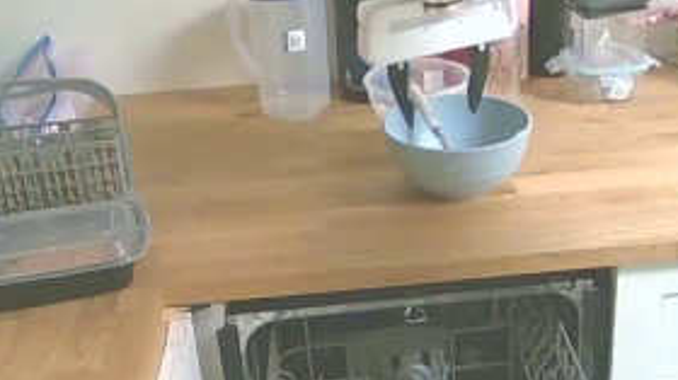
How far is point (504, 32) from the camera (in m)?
1.186
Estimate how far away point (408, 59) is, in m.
1.162
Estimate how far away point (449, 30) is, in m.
1.156
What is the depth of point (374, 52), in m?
1.132
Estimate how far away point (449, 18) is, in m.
1.152
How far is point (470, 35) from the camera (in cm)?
117.0
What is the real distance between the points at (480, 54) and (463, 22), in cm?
5.7
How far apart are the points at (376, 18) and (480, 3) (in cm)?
13.6
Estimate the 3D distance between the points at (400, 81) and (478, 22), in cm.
11.8
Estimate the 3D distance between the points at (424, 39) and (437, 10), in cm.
4.2
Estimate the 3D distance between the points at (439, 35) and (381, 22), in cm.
8.0
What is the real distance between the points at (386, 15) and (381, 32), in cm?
2.1
